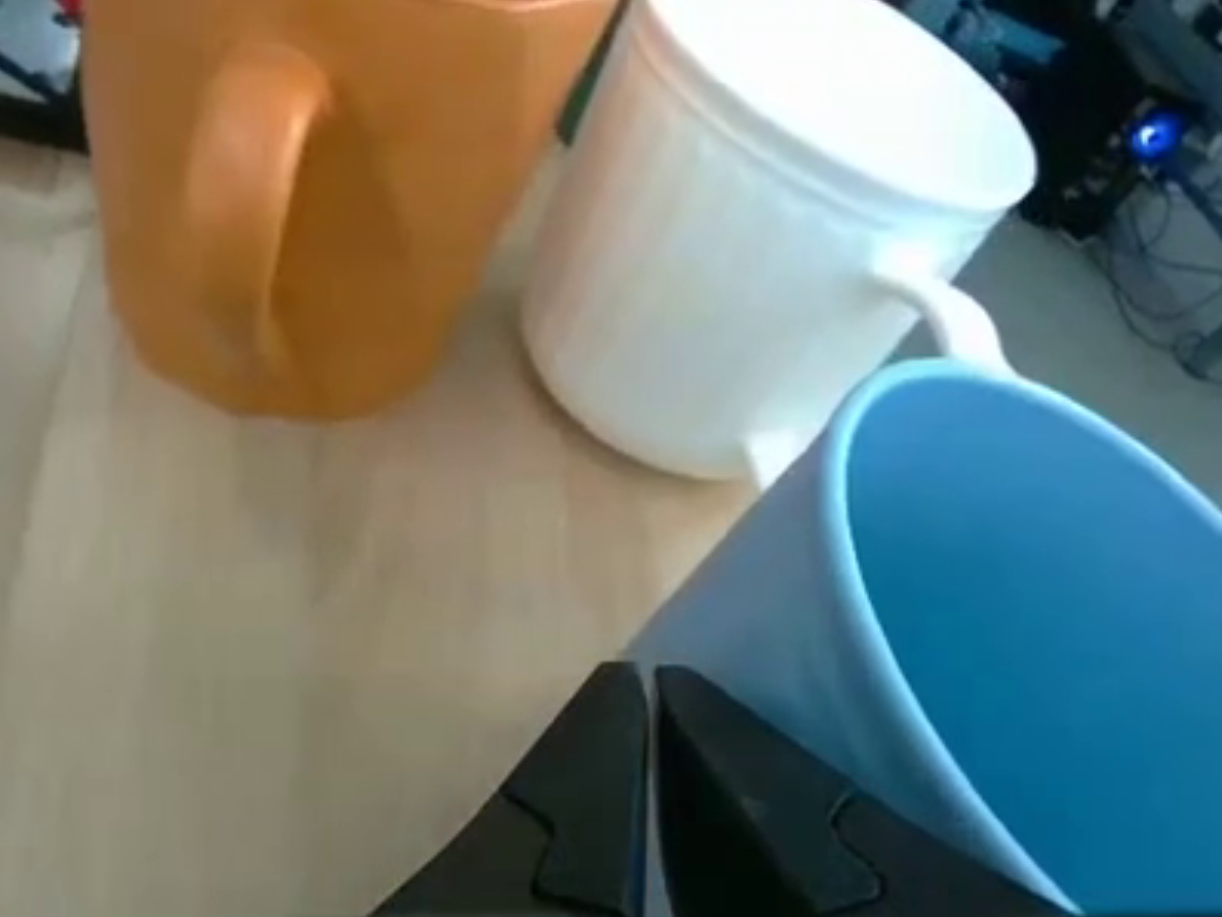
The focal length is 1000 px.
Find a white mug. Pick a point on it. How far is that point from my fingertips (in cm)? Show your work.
Where the fingertips would meet: pixel (669, 702), depth ≈ 10.9 cm
White mug: pixel (801, 167), depth ≈ 16.7 cm
Ahead = object depth - fingertip depth = 16.7 - 10.9 = 5.8 cm
Right of the fingertips ≈ 2.8 cm
Down from the fingertips ≈ -8.0 cm
Total distance = √(ahead² + right² + down²) = √(5.8² + 2.8² + (-8.0)²) = 10.3 cm
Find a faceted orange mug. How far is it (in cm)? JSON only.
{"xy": [315, 112], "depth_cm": 13.4}
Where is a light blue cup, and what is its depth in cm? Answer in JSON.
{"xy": [980, 604], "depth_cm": 15.2}
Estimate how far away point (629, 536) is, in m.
0.222
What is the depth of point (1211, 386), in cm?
285.5
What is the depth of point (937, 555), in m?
0.149
